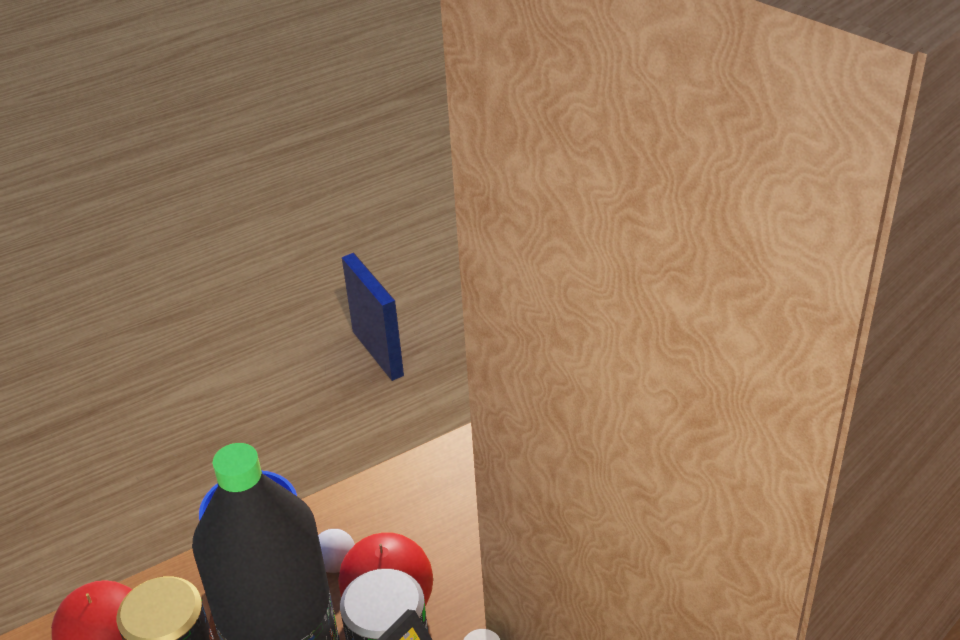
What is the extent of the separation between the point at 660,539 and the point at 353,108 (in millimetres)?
2952

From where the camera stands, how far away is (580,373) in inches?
29.29

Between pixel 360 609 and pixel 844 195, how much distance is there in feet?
1.877

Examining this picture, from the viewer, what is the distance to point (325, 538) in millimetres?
1132

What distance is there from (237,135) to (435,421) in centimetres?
129.1

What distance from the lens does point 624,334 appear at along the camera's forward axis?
0.695 metres

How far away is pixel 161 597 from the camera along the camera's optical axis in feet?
3.241

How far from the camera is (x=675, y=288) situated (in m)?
0.645

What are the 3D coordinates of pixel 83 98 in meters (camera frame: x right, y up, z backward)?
(-1.174, 0.656, -3.705)

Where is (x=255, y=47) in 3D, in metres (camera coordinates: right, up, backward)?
(-0.699, 0.848, -3.894)

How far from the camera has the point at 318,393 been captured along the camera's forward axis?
8.866 ft

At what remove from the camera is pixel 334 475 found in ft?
8.266

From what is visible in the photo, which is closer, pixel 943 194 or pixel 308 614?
pixel 943 194

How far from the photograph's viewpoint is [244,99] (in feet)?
12.000

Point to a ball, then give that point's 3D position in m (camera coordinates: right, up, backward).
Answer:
(334, 548), at (-0.131, -0.206, -1.126)

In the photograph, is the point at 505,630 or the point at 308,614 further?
the point at 505,630

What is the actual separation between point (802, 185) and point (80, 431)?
2.337m

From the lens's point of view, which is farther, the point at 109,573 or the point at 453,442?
the point at 109,573
